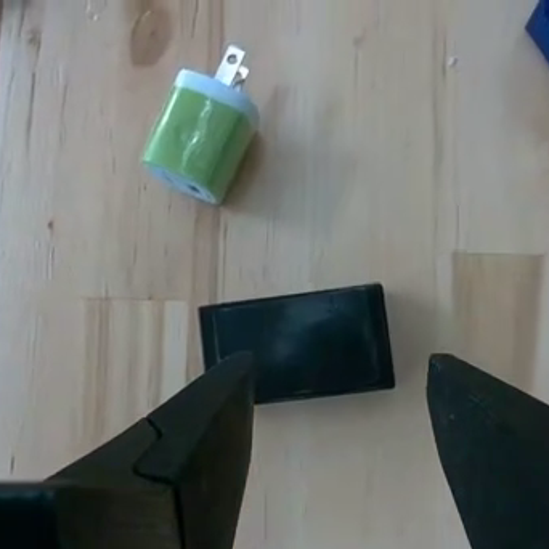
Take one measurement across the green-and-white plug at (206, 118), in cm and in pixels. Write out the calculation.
Physical span ≈ 3.0 cm
Opposite edges: (167, 100), (251, 138)
Span in pixels = √((251 - 167)² + (138 - 100)²) = 92 px
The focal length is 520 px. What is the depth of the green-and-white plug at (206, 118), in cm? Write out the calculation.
Depth = focal length × physical span / span in pixels = 520 × 3.0 / 92 = 17.0 cm
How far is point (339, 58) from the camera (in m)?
0.198
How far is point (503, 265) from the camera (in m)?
0.182
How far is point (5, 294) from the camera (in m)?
0.200
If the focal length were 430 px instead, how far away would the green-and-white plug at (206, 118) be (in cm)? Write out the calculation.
Depth = focal length × physical span / span in pixels = 430 × 3.0 / 92 = 14.0 cm
